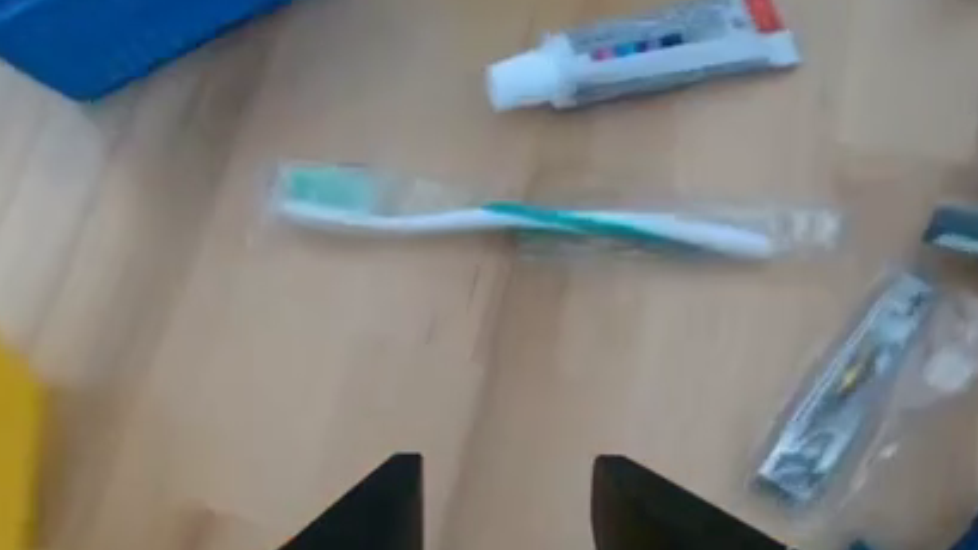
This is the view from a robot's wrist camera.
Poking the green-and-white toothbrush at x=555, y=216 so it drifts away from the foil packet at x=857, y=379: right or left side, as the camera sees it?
right

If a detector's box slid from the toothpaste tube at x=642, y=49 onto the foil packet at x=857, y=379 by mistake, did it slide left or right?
right

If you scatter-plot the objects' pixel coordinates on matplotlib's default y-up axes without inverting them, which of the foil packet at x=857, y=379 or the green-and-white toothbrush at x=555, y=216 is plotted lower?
the green-and-white toothbrush

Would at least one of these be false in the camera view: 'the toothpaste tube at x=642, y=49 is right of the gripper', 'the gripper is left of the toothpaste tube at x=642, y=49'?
no

